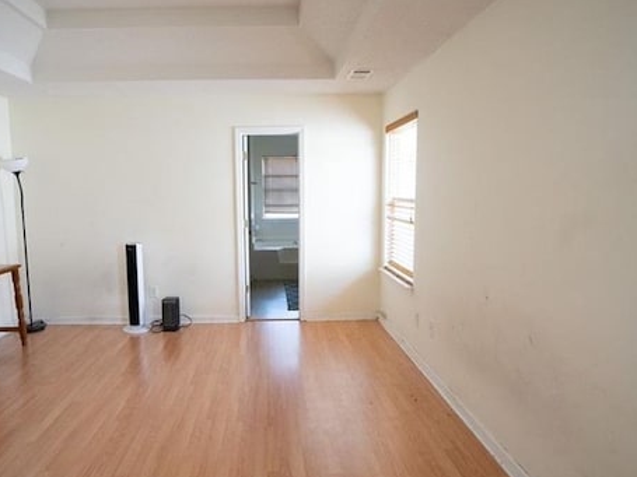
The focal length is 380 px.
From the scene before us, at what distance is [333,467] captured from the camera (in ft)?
6.51

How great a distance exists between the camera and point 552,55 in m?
1.68

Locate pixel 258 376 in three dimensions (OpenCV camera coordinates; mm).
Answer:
(-477, 1071, 2935)

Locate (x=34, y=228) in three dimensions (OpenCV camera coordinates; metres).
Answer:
(-3.06, -0.10, 3.83)

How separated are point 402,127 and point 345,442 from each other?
8.54 feet

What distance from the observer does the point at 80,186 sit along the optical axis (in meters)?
3.84

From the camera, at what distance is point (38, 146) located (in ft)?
12.2

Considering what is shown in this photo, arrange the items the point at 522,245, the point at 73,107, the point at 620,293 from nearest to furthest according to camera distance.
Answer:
the point at 620,293 < the point at 522,245 < the point at 73,107

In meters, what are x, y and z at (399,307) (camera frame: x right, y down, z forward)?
(0.73, 0.64, 3.64)

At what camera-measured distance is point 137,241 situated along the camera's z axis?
3985 millimetres

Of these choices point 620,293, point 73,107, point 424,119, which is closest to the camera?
point 620,293

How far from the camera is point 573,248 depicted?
160 cm

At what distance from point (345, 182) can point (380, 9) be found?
2105 millimetres

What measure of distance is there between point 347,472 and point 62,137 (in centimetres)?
402

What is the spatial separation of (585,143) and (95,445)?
2771 millimetres

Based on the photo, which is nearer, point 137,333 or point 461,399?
point 461,399

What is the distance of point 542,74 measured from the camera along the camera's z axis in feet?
5.71

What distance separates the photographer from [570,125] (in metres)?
1.59

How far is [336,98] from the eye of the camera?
4.00 m

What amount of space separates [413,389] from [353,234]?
5.95ft

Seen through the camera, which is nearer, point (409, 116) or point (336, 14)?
point (336, 14)

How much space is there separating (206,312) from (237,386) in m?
1.53

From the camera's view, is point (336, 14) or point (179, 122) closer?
point (336, 14)
